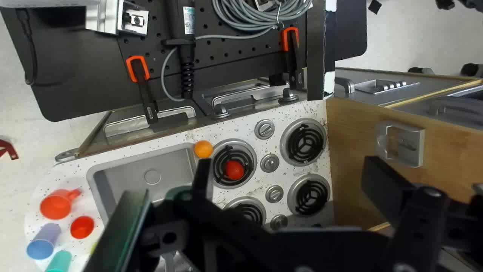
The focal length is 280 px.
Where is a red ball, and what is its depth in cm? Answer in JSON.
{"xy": [234, 167], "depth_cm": 65.9}
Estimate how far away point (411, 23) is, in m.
1.478
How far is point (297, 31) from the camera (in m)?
0.496
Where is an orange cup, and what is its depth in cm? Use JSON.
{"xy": [56, 204], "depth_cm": 56.3}
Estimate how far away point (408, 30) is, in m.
1.484
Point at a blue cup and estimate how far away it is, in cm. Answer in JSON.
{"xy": [40, 246], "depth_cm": 55.1}
